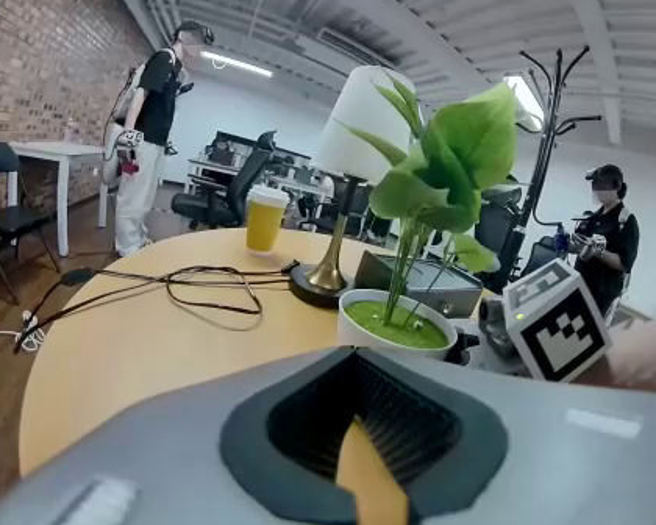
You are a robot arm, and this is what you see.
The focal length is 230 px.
Find the distance between the yellow cup @ (261, 217) and the camera. Report lengths in m. Number only. 0.478
Estimate how far the surface at (491, 60) lies from the pot @ (399, 321) in the physical scene. Report lengths in m. Number only. 3.442
For this image, determine the depth of the pot @ (399, 321). Report lengths in m. Number only. 0.225
I want to know how far the surface at (270, 374) is from the camera. Report lengths in m. Number only. 0.088
How far back from the lens is the surface at (302, 199)? Report lengths in m. Number only. 3.912
does the surface at (155, 124) sit closer to the lens than the surface at (214, 49) does Yes.
